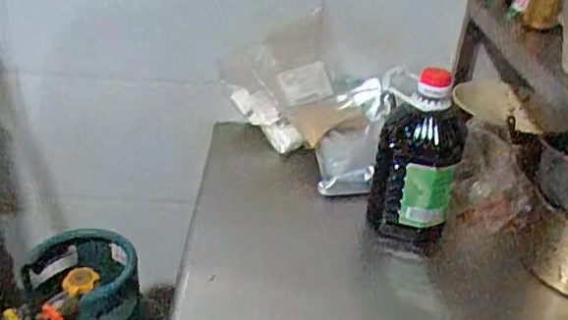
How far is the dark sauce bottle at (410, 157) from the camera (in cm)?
92.9
